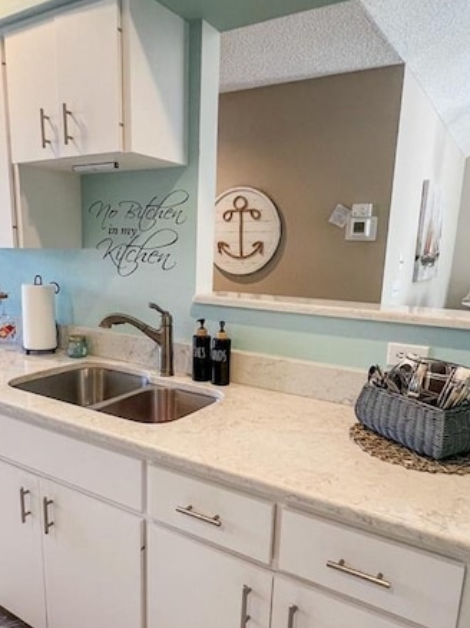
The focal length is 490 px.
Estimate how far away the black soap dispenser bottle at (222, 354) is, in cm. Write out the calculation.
Edges: (221, 321), (221, 386)
Real size ≈ 24.0 cm
Apparent size = 386 - 321 = 65 px
Depth = focal length × real size / apparent size = 490 × 24.0 / 65 = 180.9 cm
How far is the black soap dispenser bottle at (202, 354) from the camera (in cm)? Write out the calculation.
Edges: (201, 318), (201, 382)
Real size ≈ 23.8 cm
Apparent size = 382 - 318 = 64 px
Depth = focal length × real size / apparent size = 490 × 23.8 / 64 = 182.2 cm
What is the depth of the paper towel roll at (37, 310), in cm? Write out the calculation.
Edges: (38, 275), (38, 354)
Real size ≈ 35.3 cm
Apparent size = 354 - 275 = 79 px
Depth = focal length × real size / apparent size = 490 × 35.3 / 79 = 218.9 cm
